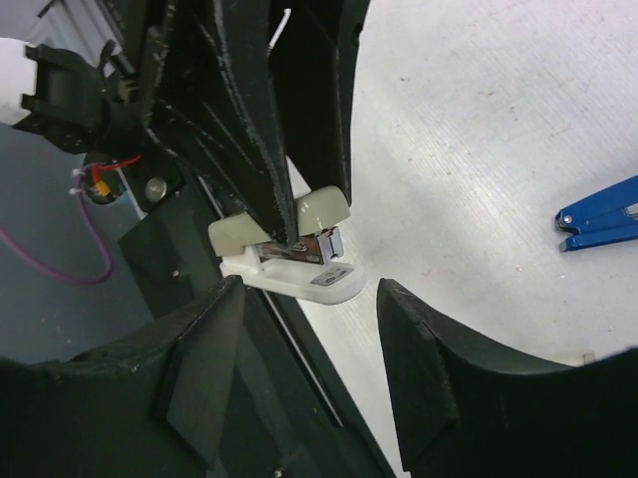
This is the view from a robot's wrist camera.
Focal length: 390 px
Which way is the blue stapler at (603, 218) from the gripper, left or right?
=> right
What forward advance puts the fingertips level with the blue stapler at (603, 218) (centimeters)?
=> 12.2
